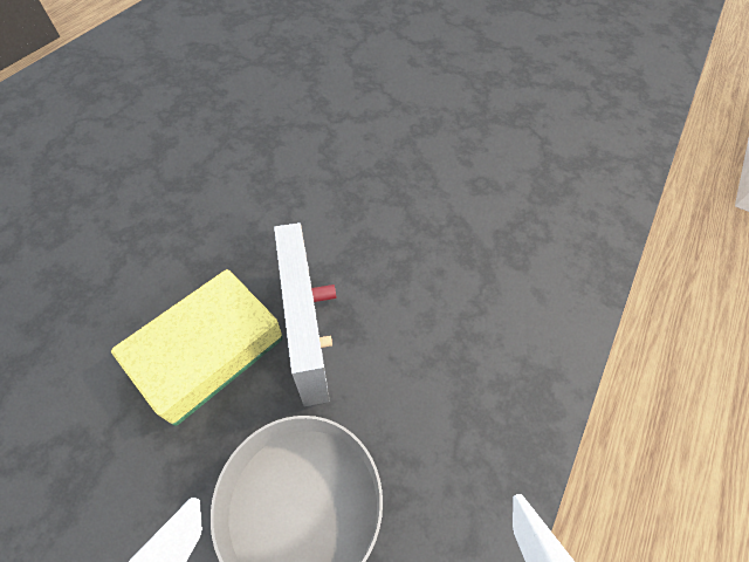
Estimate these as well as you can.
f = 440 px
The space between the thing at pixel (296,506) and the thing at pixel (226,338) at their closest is 0.055 m.
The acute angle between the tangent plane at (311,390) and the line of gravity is 0 deg.
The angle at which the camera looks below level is 59 deg.
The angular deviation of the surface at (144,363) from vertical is 90 deg.
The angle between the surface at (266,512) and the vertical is 90 deg.
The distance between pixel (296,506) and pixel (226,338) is 0.128 m.
